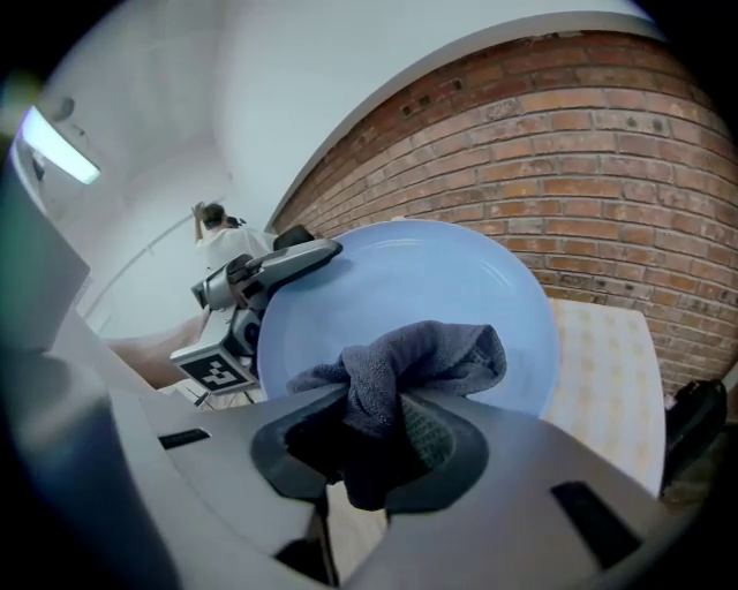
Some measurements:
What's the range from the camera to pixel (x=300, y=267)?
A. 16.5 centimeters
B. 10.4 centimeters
A.

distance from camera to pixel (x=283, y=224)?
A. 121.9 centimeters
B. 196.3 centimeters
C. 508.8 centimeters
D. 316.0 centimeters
B.

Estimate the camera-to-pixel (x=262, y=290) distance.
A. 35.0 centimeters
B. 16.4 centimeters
B.

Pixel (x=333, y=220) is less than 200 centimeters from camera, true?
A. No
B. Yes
B.

